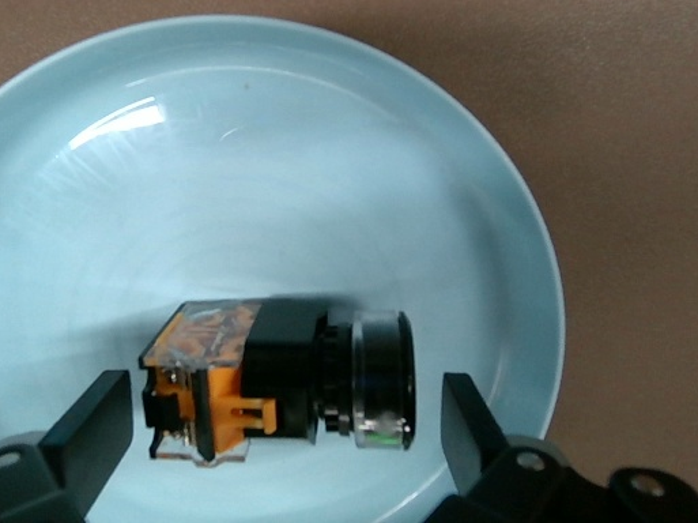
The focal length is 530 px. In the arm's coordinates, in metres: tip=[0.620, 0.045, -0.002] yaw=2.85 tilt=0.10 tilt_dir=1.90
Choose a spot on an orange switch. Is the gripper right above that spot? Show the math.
Orange switch: pixel (276, 384)
Spot straight below the gripper: (286, 395)
Error right in the picture ~ -0.002 m
Error up in the picture ~ 0.025 m
Picture right, in the arm's axes = (cos(yaw), sin(yaw)) = (cos(2.85), sin(2.85)) = (-0.958, 0.287)
Picture up, in the arm's axes = (-sin(yaw), cos(yaw)) = (-0.287, -0.958)
Move = error right * picture right + error up * picture up = -0.002 * (-0.958, 0.287) + 0.025 * (-0.287, -0.958) = (-0.005, -0.025) m
New position = tip + move = (0.620, 0.045) + (-0.005, -0.025) = (0.615, 0.020) m
Length of the move = sqrt((-0.005)**2 + (-0.025)**2) = 0.025 m
Lined up (within 0.02 m)? 0.025 >= 0.02, so no
